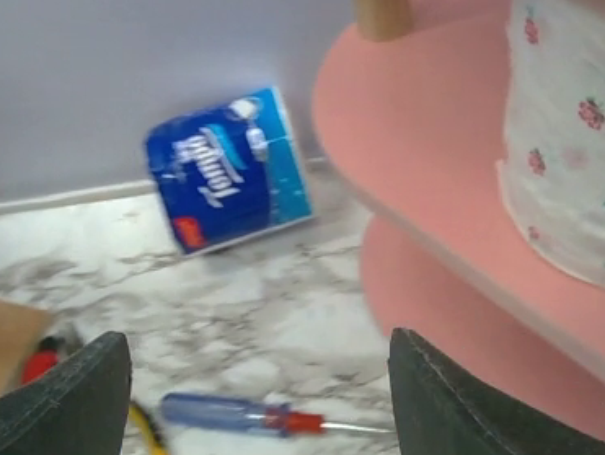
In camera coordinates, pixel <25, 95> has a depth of 53.9 cm.
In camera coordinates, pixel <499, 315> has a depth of 42.6 cm.
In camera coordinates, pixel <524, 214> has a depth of 25.3 cm.
